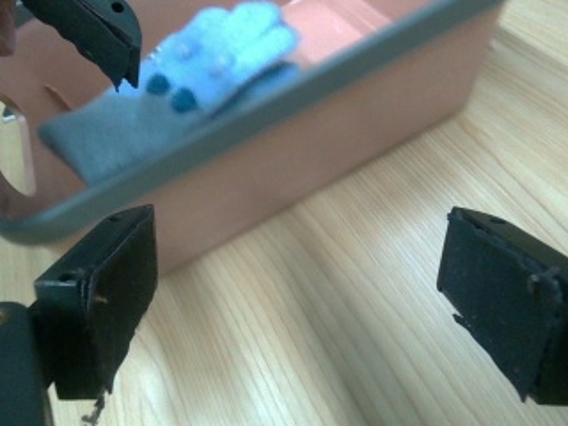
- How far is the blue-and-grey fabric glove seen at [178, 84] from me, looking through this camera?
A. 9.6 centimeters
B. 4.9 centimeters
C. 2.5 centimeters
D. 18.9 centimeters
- D. 18.9 centimeters
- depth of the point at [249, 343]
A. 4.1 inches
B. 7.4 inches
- B. 7.4 inches
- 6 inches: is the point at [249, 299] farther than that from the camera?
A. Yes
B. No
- A. Yes
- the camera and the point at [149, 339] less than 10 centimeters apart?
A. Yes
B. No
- B. No
